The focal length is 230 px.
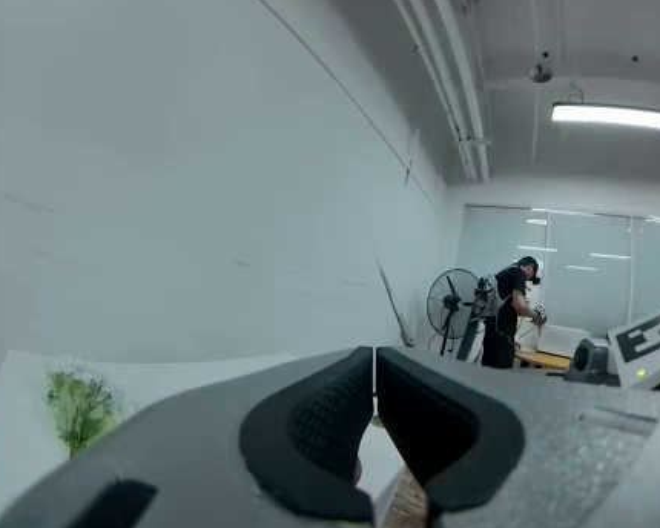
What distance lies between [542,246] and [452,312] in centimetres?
141.7

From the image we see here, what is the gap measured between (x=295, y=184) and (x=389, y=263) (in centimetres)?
108.7

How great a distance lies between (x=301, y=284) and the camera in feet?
3.849

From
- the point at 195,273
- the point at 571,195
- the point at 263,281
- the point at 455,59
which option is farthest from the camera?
the point at 571,195

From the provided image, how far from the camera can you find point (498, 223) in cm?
243.6

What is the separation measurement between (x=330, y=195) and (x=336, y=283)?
1.671 ft

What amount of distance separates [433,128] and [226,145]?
2449 millimetres

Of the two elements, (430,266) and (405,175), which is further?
(430,266)

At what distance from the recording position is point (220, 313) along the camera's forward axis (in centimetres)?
87.8

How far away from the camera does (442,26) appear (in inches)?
36.07

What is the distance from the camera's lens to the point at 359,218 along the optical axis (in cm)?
145.5

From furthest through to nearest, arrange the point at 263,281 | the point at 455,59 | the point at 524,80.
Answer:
the point at 524,80 > the point at 455,59 > the point at 263,281

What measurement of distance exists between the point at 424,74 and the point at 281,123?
84.79 inches

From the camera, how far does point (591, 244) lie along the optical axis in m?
1.666

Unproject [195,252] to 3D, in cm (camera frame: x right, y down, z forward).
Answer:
(-46.8, -3.2, 77.8)

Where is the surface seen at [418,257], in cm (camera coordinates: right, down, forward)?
(92.1, -6.2, 230.9)

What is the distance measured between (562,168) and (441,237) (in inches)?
76.54

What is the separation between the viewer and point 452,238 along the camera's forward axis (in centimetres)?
274.0

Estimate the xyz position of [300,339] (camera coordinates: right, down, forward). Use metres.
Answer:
(-0.161, 0.396, 1.214)

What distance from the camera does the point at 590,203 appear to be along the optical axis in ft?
5.498

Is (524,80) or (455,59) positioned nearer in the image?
(455,59)

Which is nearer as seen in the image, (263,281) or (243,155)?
(243,155)

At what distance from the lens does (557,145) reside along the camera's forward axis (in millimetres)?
1920
